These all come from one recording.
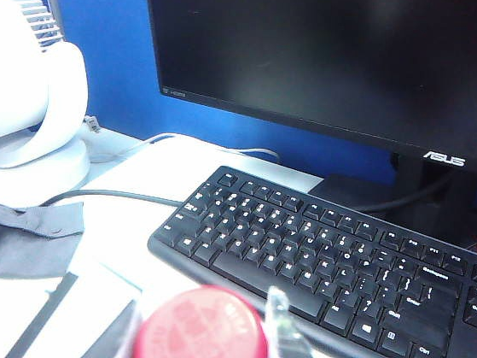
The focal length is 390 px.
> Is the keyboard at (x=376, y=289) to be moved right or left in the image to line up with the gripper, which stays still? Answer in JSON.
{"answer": "left"}
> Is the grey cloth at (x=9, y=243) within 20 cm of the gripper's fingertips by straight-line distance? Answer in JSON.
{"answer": false}
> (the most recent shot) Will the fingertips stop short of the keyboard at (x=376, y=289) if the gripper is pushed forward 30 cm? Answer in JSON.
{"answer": false}
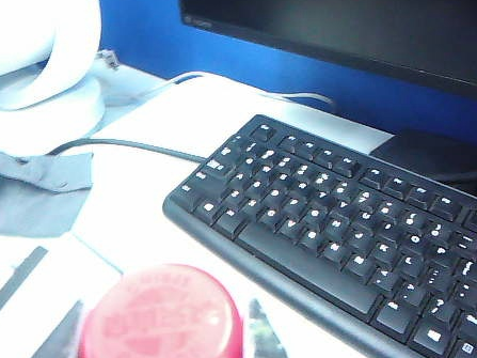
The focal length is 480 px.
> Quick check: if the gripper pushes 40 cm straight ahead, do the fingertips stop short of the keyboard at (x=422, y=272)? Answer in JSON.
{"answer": false}
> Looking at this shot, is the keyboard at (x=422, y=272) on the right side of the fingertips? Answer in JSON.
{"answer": true}
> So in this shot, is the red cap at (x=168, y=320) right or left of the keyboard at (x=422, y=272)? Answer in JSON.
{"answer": "left"}
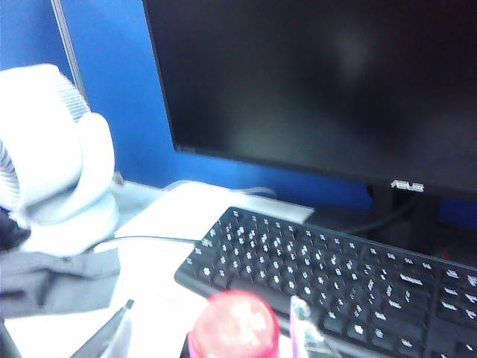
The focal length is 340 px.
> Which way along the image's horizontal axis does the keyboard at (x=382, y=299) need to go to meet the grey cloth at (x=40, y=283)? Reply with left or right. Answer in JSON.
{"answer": "left"}
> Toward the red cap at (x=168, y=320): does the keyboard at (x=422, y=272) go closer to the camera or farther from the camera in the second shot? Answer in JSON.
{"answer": "closer"}
